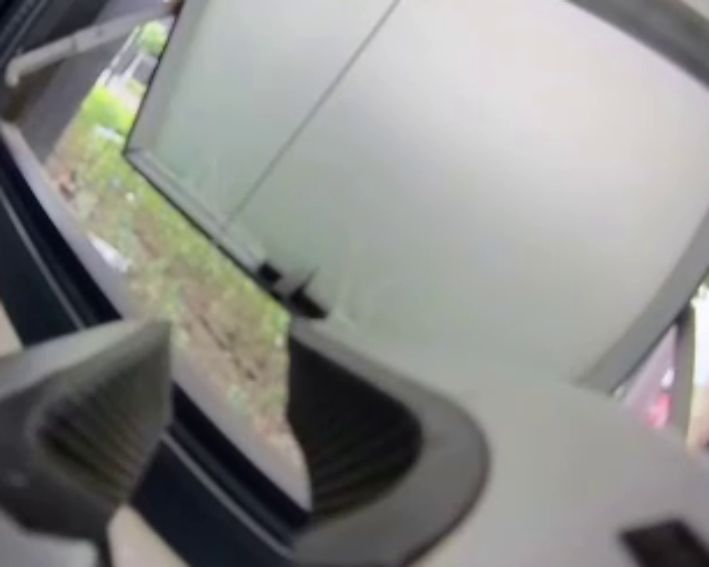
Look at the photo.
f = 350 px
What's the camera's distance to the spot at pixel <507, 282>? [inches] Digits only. 18
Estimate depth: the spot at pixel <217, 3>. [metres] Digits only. 0.41
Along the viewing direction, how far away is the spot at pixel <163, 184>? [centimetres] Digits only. 51
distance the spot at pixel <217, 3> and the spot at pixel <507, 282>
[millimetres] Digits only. 592
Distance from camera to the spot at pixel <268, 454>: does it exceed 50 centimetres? no
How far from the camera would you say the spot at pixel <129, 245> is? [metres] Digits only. 1.71
